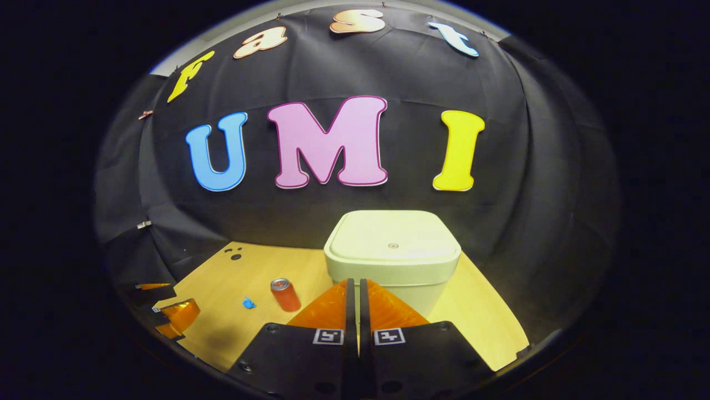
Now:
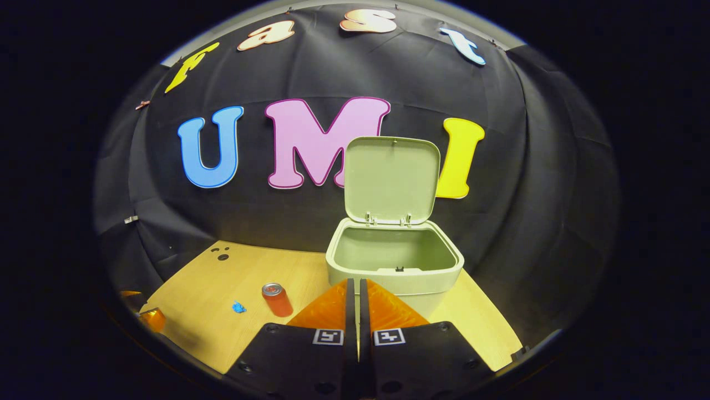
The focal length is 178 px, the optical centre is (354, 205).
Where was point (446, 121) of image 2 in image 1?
[444, 114]
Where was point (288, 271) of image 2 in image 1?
[298, 268]
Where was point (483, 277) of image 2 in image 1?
[492, 270]
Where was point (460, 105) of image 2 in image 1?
[457, 98]
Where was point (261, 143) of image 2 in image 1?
[266, 145]
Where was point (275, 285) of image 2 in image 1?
[283, 280]
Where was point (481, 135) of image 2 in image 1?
[481, 126]
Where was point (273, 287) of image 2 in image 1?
[281, 282]
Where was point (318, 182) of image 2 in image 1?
[323, 180]
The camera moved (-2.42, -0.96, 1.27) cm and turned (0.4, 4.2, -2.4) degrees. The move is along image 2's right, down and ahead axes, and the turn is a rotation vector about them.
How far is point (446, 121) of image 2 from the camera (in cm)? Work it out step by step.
Same point in image 1: (444, 114)
Lens distortion: too large to triangulate
Estimated depth ≈ 41.3 cm
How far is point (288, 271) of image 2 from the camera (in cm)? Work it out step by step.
Same point in image 1: (298, 268)
Lens distortion: too large to triangulate
Estimated depth ≈ 56.6 cm
